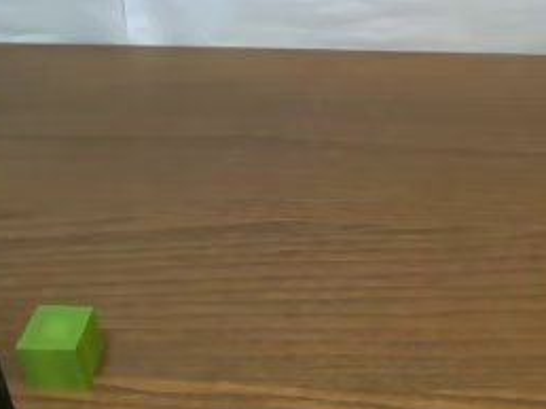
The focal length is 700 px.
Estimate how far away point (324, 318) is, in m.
0.349
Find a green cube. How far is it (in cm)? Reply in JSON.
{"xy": [60, 346], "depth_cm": 29.5}
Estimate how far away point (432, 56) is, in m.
0.631
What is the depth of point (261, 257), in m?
0.393
